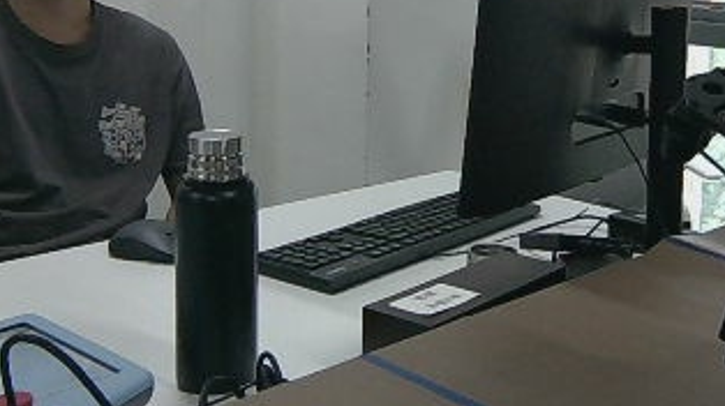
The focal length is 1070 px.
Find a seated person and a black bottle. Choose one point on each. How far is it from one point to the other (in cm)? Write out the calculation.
Seated person: at (35, 100), depth ≈ 159.3 cm
Black bottle: at (215, 261), depth ≈ 92.4 cm
Difference across the image ≈ 46.9 cm
Depth difference = 159.3 − 92.4 = 66.9 cm
Straight-line distance = √(difference across the image² + depth difference²) = √(46.9² + 66.9²) = 81.7 cm
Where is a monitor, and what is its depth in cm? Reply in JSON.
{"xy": [583, 42], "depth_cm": 115.7}
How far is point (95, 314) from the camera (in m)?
1.109
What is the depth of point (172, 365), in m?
0.994
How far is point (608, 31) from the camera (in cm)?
120.4
